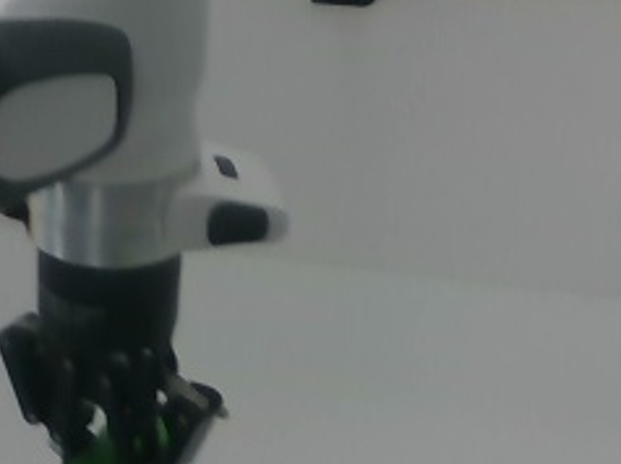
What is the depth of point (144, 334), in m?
0.801
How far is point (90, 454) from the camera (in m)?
0.901
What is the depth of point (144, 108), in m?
0.724
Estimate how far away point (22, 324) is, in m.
0.876
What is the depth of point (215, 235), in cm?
77.7
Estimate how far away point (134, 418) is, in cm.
85.7
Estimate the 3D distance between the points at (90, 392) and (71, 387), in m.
0.011
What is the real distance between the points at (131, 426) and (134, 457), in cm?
1.7
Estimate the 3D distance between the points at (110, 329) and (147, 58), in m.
0.149
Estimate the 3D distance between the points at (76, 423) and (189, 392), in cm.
9.1
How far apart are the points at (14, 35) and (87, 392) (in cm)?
25.1
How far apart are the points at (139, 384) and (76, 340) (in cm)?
4.6
